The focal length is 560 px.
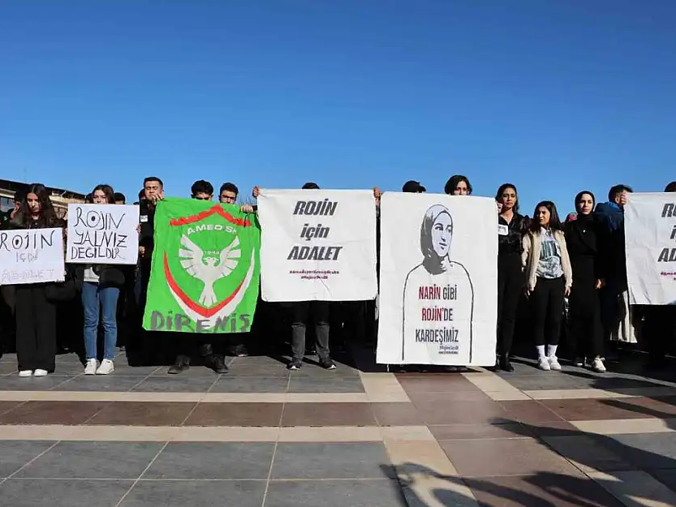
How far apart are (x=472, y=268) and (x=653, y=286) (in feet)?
7.09

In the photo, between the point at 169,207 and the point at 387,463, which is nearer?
the point at 387,463

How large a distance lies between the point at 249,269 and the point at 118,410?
2157mm

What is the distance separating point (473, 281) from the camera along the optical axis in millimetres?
6459

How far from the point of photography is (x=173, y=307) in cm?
637

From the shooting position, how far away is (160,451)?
3.96 m

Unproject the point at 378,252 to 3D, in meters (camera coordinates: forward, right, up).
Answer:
(6.63, 0.48, 0.01)

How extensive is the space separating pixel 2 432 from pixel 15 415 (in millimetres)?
483

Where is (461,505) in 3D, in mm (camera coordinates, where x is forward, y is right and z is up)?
(3102, 685, -1402)

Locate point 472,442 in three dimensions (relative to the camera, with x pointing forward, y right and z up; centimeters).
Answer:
(415, 100, -141)

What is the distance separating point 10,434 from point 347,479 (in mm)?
2677

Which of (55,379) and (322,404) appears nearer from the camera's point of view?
(322,404)

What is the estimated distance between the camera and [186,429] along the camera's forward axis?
4.45m

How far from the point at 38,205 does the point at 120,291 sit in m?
1.34

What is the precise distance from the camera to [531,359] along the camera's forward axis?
24.5 ft

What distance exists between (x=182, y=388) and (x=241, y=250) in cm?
166

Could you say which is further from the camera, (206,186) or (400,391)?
(206,186)

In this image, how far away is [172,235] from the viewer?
6.46m

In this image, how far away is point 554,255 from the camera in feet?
22.0

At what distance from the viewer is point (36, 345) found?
21.1 ft

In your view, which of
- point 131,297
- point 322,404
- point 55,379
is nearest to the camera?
point 322,404

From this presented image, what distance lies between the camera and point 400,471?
11.7 feet

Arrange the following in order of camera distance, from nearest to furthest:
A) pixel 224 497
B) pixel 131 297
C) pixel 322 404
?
pixel 224 497, pixel 322 404, pixel 131 297
